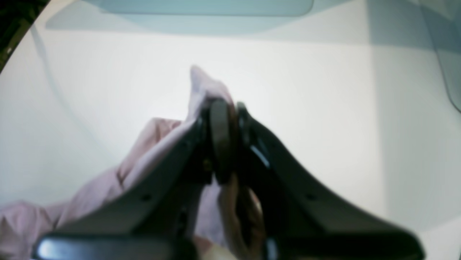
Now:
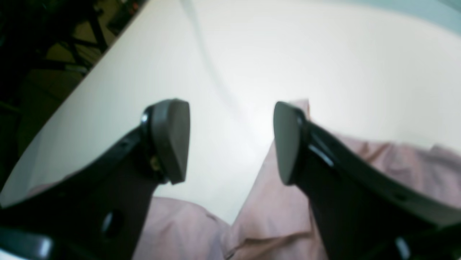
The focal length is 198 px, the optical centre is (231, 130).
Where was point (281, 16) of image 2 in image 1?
[111, 49]
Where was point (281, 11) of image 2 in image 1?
[111, 45]
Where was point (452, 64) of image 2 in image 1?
[200, 65]
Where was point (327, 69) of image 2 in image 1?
[138, 81]
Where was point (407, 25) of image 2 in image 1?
[181, 45]
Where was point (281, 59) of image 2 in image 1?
[110, 80]
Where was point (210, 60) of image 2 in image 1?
[60, 90]
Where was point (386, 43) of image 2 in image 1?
[170, 58]
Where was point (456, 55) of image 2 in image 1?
[202, 59]
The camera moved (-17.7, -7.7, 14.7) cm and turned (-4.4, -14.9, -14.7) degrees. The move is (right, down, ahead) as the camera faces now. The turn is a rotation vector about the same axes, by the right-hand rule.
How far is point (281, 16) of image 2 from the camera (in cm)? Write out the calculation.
Match in image 1: (111, 49)
Lens distortion: small
With the camera's turn undone = (111, 49) rotated by (4.4, 14.9, 14.7) degrees = (193, 20)
Shift in x = 193 - 281 = -88 px
Pixels from centre = 193 - 231 = -38 px
Depth = (focal length * move right - pixels from centre * move ahead) / shift = (198 * (-17.7) - (-38) * 14.7) / (-88) = (-3504.6 - (-558.6)) / (-88) = -2946 / (-88) = 33.5 cm
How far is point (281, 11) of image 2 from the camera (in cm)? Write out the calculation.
Match in image 1: (111, 45)
Lens distortion: small
With the camera's turn undone = (111, 45) rotated by (4.4, 14.9, 14.7) degrees = (194, 16)
Shift in x = 194 - 281 = -87 px
Pixels from centre = 194 - 231 = -37 px
Depth = (focal length * move right - pixels from centre * move ahead) / shift = (198 * (-17.7) - (-37) * 14.7) / (-87) = (-3504.6 - (-543.9)) / (-87) = -2960.7 / (-87) = 34.0 cm
